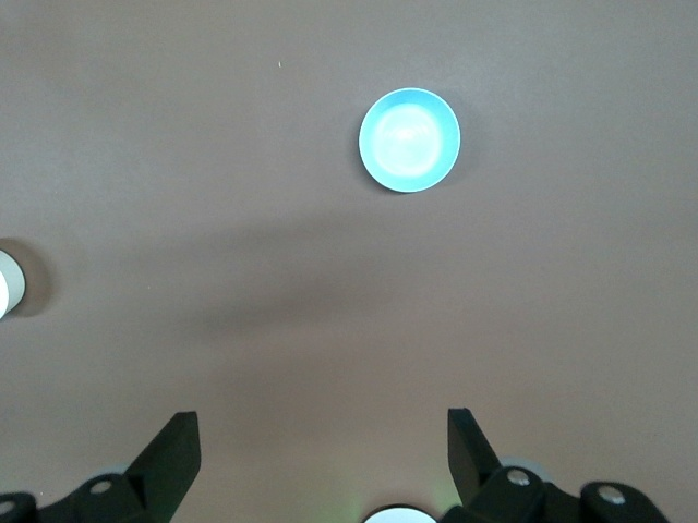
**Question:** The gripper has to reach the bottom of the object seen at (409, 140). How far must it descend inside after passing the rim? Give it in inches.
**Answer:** 0.6

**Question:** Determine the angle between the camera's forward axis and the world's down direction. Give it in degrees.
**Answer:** 15

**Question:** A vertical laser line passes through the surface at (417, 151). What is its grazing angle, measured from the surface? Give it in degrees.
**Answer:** 88

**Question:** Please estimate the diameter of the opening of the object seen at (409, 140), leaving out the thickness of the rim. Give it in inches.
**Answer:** 4.5

